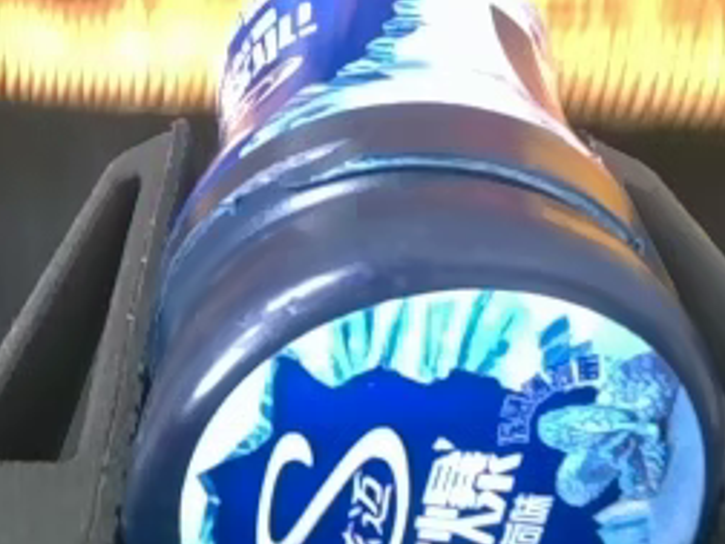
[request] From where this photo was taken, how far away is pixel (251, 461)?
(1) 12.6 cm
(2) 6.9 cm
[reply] 2
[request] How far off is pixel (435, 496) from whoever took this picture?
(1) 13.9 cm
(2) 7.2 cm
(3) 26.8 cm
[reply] 2
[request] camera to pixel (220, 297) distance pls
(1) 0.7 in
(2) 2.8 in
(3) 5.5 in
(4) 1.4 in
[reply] 2
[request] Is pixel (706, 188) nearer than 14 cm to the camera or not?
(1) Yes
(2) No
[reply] 2
